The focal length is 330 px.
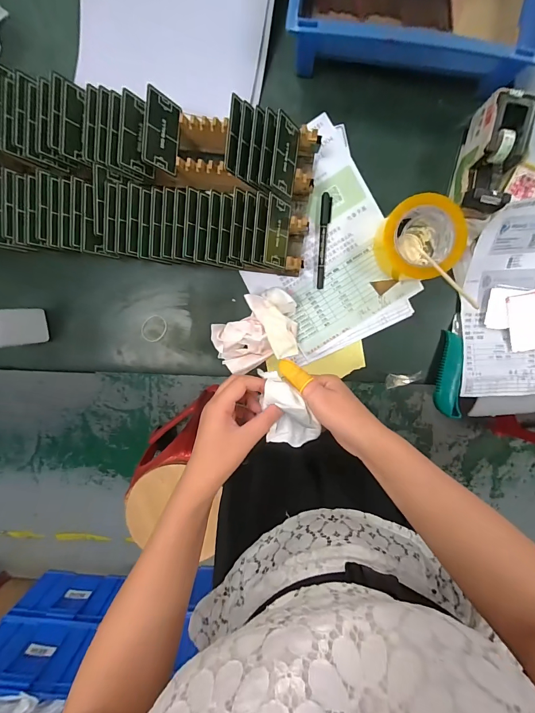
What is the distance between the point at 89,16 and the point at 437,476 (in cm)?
72.9

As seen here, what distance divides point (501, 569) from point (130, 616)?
0.320m

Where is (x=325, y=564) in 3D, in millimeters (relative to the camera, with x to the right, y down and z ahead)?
(62, 225, 357)

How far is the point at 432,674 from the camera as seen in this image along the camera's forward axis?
0.173 metres

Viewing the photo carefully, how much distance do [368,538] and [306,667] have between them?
0.216m

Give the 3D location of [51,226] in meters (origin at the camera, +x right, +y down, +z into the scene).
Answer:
(-0.265, -0.159, 0.404)

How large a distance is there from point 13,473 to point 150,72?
5.308 feet

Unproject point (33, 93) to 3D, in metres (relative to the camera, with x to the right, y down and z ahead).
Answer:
(-0.272, -0.305, 0.384)

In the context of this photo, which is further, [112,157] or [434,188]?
[434,188]

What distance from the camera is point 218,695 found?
7.31 inches

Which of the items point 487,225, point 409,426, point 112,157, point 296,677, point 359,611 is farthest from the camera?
point 409,426

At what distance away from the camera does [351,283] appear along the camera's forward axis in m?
0.508

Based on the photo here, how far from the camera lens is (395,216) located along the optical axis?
1.451 feet

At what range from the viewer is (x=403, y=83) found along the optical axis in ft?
1.540

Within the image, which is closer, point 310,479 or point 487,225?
point 487,225

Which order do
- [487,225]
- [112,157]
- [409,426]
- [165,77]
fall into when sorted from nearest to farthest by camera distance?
[112,157], [487,225], [165,77], [409,426]

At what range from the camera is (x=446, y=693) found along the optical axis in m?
0.164

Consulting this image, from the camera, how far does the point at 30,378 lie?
1416mm

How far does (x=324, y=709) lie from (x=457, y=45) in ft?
2.081

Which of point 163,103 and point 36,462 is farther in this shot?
point 36,462

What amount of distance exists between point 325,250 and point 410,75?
26.8 centimetres

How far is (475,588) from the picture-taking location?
0.956ft

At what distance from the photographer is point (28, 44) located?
0.451 meters
